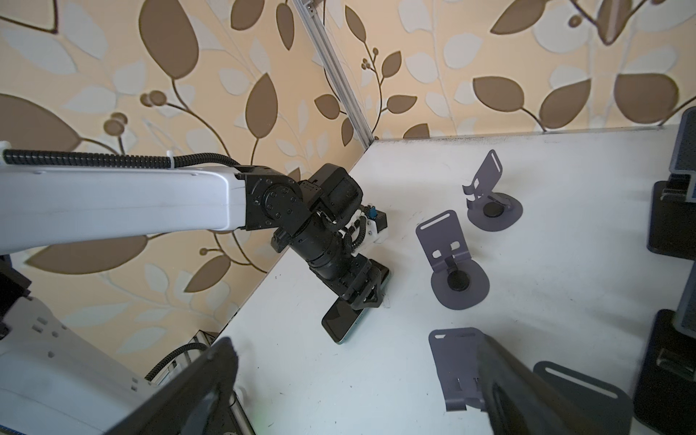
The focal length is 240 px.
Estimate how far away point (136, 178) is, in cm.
20.6
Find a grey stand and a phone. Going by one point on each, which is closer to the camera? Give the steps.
Grey stand: at (451, 361), depth ≈ 26.7 cm
Phone: at (339, 323), depth ≈ 42.0 cm
Depths: 26.7 < 42.0
Closer to the camera: grey stand
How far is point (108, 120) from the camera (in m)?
0.442
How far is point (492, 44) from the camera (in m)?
0.481
